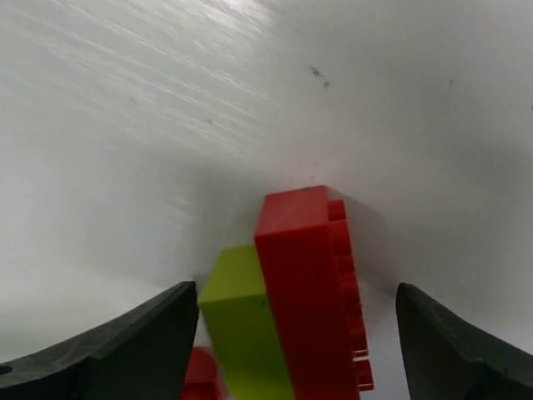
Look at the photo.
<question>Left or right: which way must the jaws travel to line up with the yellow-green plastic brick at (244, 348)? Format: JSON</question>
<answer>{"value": "left"}</answer>
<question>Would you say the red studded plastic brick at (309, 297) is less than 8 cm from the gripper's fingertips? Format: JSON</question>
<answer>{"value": true}</answer>
